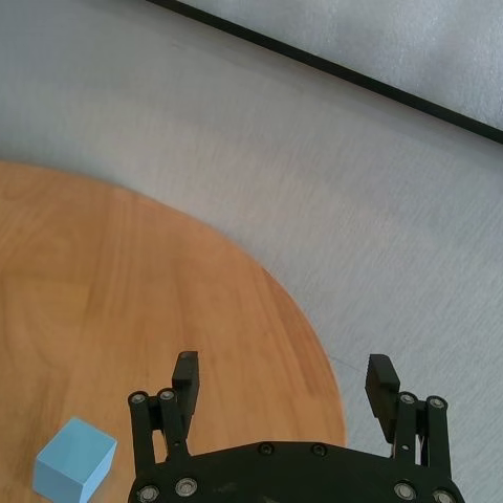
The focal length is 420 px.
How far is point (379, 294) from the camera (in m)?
0.555
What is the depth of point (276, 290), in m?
0.491
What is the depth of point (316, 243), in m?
0.552
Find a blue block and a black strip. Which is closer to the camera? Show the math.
Blue block: pixel (73, 463), depth ≈ 21.8 cm
Black strip: pixel (267, 44), depth ≈ 44.8 cm
Depths: 21.8 < 44.8
Closer: blue block
